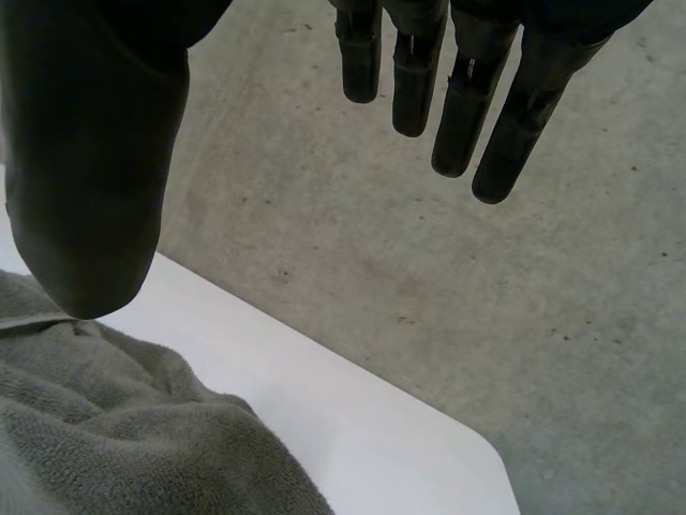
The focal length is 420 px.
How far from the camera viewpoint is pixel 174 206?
695mm

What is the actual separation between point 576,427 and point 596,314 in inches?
7.48

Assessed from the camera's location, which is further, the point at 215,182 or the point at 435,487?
the point at 215,182

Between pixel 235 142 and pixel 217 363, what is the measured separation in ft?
1.11

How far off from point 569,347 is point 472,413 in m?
0.19

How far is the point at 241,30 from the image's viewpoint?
2.047 ft

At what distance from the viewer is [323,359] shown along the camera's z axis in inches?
26.06

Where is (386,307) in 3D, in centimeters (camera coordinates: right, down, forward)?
(7.5, 8.5, 67.6)

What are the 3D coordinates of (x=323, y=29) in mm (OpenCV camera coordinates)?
(-23, -324, 607)

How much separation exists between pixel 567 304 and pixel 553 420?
0.19 m

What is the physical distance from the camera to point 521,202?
614 millimetres

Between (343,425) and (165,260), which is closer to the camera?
(343,425)

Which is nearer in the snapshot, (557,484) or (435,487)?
(435,487)

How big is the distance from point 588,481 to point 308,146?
2.308ft

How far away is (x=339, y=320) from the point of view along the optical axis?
692mm

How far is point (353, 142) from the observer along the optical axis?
2.075 ft

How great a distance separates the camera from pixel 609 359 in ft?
2.10

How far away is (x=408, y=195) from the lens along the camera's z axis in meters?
0.64

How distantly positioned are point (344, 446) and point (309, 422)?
5.1cm

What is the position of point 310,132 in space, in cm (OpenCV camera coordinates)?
(-4.4, -18.4, 63.9)

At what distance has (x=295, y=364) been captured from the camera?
611mm
